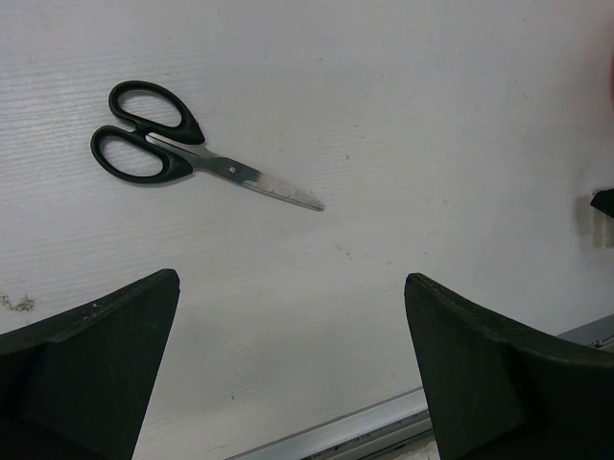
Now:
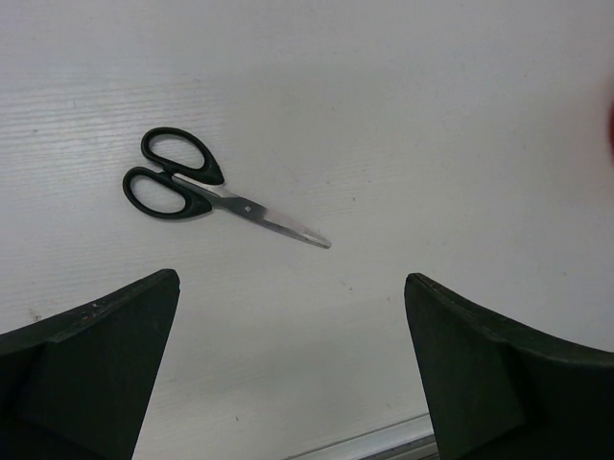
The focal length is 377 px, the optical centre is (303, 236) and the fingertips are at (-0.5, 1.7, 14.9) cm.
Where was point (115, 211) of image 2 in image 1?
[84, 176]
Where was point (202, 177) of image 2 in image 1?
[180, 136]
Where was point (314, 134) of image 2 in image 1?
[300, 88]
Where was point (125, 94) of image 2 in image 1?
[88, 46]
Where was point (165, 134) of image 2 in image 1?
[136, 89]
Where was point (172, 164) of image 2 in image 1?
[145, 122]
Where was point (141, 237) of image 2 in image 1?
[116, 204]
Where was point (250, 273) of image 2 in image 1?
[238, 240]
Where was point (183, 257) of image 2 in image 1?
[164, 225]
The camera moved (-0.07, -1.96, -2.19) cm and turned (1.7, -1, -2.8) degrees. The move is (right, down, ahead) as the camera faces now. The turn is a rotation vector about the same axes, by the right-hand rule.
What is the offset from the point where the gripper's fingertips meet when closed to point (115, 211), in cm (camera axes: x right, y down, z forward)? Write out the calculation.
Match in image 1: (84, 176)
Lens distortion: small
Without the rotation = (84, 176) rotated by (-1.7, 1, 2.8) degrees = (97, 178)
Disparity in y = 178 − 211 = -33 px
Pixels from centre = 178 − 236 = -58 px
Depth = (focal length × move down − pixels from centre × move ahead) / disparity = (377 × (-1.96) − (-58) × (-2.19)) / (-33) = (-738.92 − 127.02) / (-33) = -865.94 / (-33) = 26.2 cm
Right of the camera = (x − centre x) × depth / focal length = (115 − 303) × 26.2 / 377 = -13.1 cm
Down from the camera = (y − centre y) × depth / focal length = (211 − 236) × 26.2 / 377 = -1.7 cm
Offset = (right, down, depth) − fingertips = (-13.1, -1.7, 26.2) − (-0.5, 1.7, 14.9) = (-12.6, -3.4, 11.3) cm
If I closed now, would that point be between the fingertips? no
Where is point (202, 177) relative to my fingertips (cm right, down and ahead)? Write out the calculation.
Match in image 1: (180, 136)
Lens distortion: small
Without the rotation = (180, 136) rotated by (-1.7, 1, 2.8) degrees = (193, 143)
Disparity in y = 143 − 177 = -34 px
Pixels from centre = 143 − 236 = -93 px
Depth = (focal length × move down − pixels from centre × move ahead) / disparity = (377 × (-1.96) − (-93) × (-2.19)) / (-34) = (-738.92 − 203.67) / (-34) = -942.59 / (-34) = 27.7 cm
Right of the camera = (x − centre x) × depth / focal length = (202 − 303) × 27.7 / 377 = -7.4 cm
Down from the camera = (y − centre y) × depth / focal length = (177 − 236) × 27.7 / 377 = -4.3 cm
Offset = (right, down, depth) − fingertips = (-7.4, -4.3, 27.7) − (-0.5, 1.7, 14.9) = (-6.9, -6.0, 12.8) cm
If I closed now, would that point be between the fingertips? no
